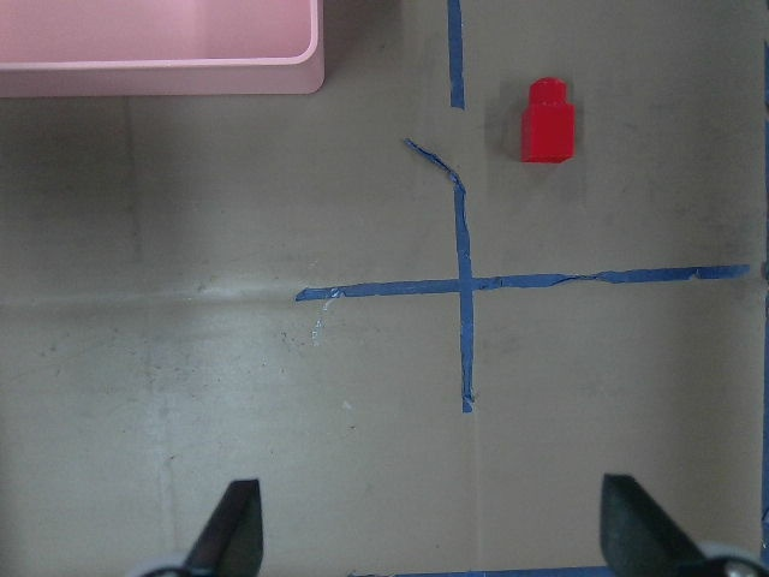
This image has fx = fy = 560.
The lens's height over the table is 17 inches.
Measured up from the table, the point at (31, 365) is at 0 inches.
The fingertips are 11 inches off the table.
